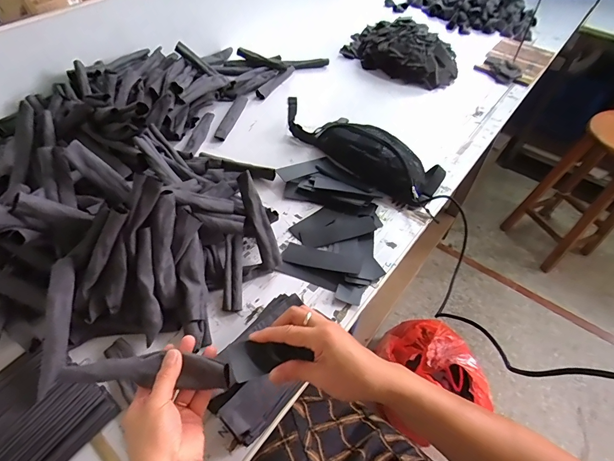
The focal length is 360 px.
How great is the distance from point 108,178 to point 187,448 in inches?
16.16

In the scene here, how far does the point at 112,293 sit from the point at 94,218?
0.380 feet

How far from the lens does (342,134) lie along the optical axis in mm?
843

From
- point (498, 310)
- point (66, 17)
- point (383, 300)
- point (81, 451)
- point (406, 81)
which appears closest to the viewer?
point (81, 451)

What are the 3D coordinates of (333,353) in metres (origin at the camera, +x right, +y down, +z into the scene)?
(0.027, 0.127, 0.369)

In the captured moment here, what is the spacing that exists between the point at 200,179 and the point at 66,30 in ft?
1.689

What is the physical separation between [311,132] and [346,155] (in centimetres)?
13.0

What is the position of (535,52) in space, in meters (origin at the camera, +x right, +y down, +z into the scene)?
(0.787, -0.612, 1.229)

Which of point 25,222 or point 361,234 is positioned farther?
point 361,234

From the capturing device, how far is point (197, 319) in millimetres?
559

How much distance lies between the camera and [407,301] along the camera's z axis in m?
1.628

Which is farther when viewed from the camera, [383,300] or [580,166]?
[580,166]

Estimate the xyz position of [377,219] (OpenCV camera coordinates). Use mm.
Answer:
(146, -24, 748)

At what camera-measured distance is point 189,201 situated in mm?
603

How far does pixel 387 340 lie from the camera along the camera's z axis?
1.205 m

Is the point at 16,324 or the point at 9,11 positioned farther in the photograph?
the point at 9,11

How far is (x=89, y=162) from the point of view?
21.40 inches

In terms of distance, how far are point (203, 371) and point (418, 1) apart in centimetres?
161.6

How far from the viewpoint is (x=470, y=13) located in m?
1.330

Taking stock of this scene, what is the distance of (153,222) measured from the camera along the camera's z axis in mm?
539

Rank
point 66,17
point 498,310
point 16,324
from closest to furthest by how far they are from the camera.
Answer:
point 16,324, point 66,17, point 498,310

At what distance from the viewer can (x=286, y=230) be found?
728 mm

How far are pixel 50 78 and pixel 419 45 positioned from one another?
3.244 ft
